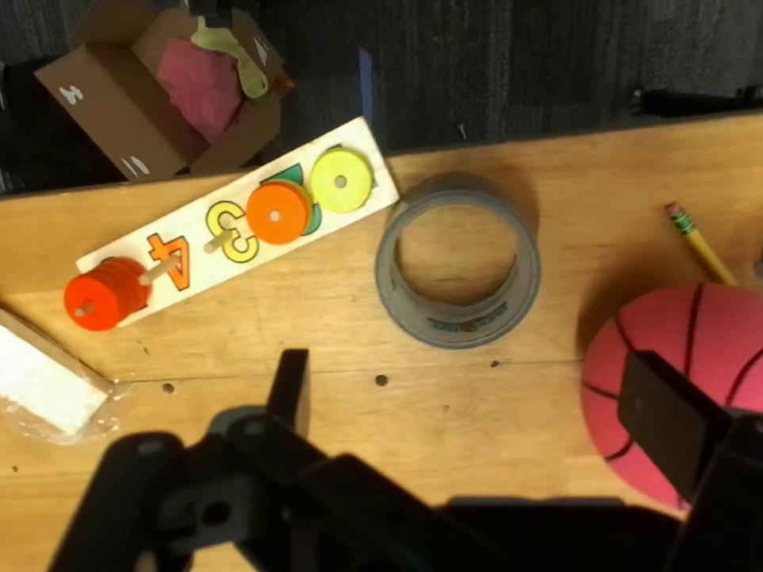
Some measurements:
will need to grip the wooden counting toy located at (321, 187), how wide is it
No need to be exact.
0.05 m

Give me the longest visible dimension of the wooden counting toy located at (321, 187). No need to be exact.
0.21 m

